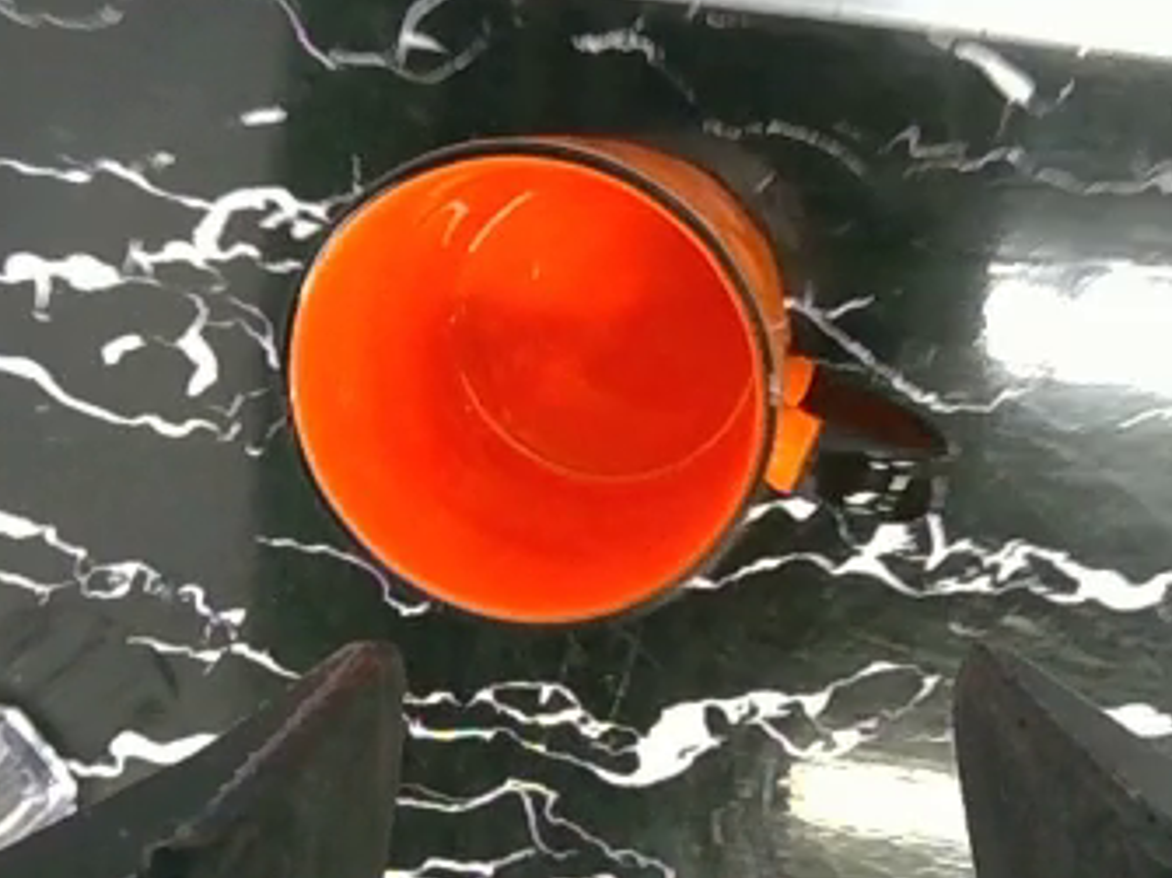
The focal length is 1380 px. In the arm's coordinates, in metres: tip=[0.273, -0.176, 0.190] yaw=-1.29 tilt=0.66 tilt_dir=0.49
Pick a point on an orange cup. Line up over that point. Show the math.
Orange cup: pixel (551, 386)
Where the gripper would land: (768, 493)
Gap right in the picture ≈ -0.058 m
Gap up in the picture ≈ 0.007 m
Picture right, in the arm's axes = (cos(yaw), sin(yaw)) = (cos(-1.29), sin(-1.29)) = (0.277, -0.961)
Picture up, in the arm's axes = (-sin(yaw), cos(yaw)) = (0.961, 0.277)
Move = gap right × picture right + gap up × picture up = -0.058 × (0.277, -0.961) + 0.007 × (0.961, 0.277) = (-0.009, 0.058) m
Goal = tip + move = (0.273, -0.176) + (-0.009, 0.058) = (0.264, -0.118) m
Distance to move = √((-0.009)² + 0.058²) = 0.059 m
Lined up to begin with (within 0.02 m)? 0.059 ≥ 0.02, so no
